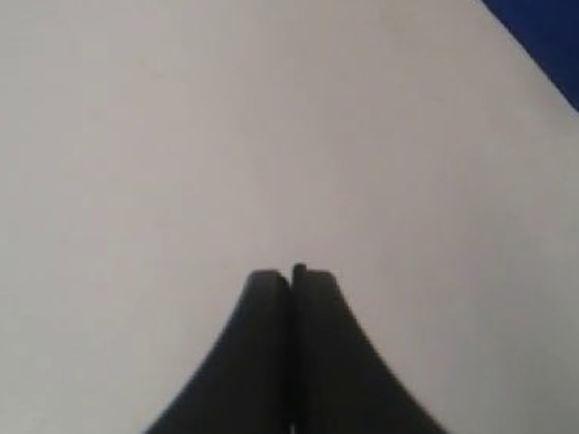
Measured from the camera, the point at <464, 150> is 0.42 m away.
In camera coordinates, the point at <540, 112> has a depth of 0.43 m.
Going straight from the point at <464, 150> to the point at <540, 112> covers 0.05 m.
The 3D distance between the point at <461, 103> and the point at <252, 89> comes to 0.12 m.
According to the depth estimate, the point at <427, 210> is 0.40 m from the camera.
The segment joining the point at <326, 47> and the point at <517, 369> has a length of 0.22 m.
